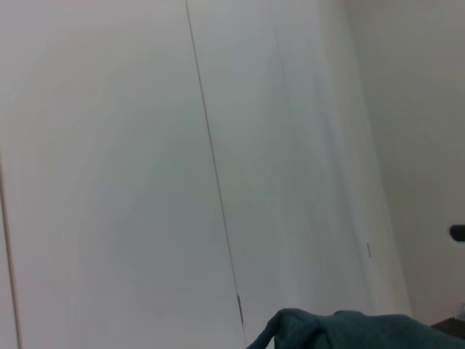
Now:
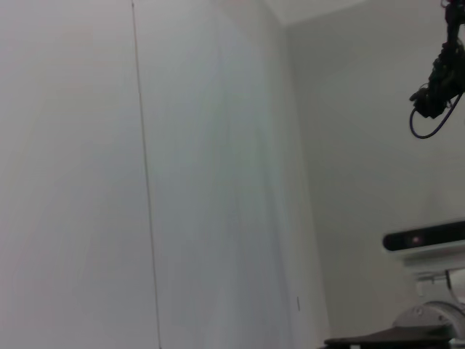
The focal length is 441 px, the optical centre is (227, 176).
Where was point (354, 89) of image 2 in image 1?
[417, 22]
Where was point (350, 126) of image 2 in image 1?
[414, 64]
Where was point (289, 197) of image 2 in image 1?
[353, 145]
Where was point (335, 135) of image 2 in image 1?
[398, 75]
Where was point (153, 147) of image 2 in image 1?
[212, 104]
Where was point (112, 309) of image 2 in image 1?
[191, 262]
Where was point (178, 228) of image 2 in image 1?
[244, 183]
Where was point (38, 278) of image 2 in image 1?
[121, 237]
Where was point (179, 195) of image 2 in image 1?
[242, 150]
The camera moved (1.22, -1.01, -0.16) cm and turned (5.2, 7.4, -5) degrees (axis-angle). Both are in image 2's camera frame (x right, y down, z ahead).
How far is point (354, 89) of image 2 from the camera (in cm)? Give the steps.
Match in image 1: (417, 22)
Lens distortion: small
Without the rotation = (417, 22) rotated by (-5.2, -7.4, 5) degrees = (359, 85)
Parallax in x = 359 - 354 = 5 px, too small to triangulate
Depth: about 169.8 cm
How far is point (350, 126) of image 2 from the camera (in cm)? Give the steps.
Match in image 1: (414, 64)
Lens distortion: small
Without the rotation = (414, 64) rotated by (-5.2, -7.4, 5) degrees = (354, 123)
Parallax in x = 354 - 350 = 4 px, too small to triangulate
Depth: about 168.7 cm
